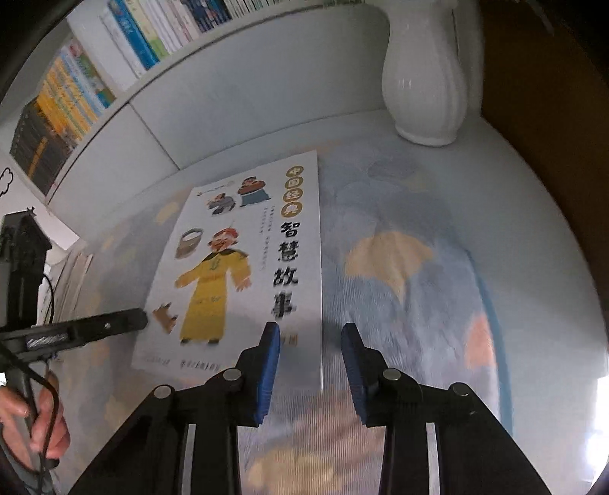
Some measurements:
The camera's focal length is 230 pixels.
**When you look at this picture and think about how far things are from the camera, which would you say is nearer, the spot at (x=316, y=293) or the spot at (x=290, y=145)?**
spot at (x=316, y=293)

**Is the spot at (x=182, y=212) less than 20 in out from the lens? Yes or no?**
Yes.

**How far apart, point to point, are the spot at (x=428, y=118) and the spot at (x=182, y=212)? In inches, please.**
11.3

